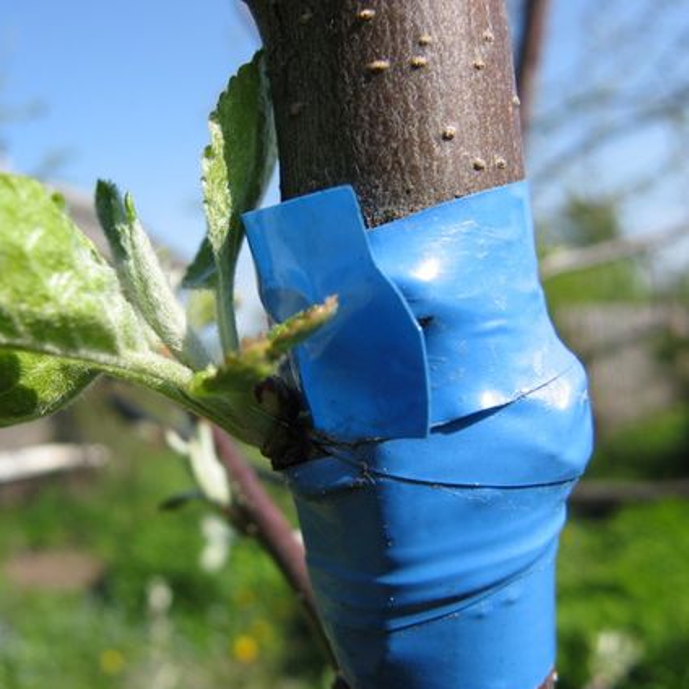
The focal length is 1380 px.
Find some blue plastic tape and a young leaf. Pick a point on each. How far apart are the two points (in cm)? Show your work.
Blue plastic tape: at (429, 442), depth ~ 10.0 cm
Young leaf: at (236, 176), depth ~ 10.1 cm
Gap in the image plane ~ 2.4 cm
Depth gap = 10.1 - 10.0 = 0.1 cm
Total distance = sqrt(gap in the image plane**2 + depth gap**2) = sqrt(2.4**2 + 0.1**2) = 2.4 cm
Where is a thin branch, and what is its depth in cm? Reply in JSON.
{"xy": [275, 541], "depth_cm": 14.6}
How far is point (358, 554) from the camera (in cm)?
10.2
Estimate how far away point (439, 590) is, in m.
0.103
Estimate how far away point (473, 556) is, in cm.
10.3
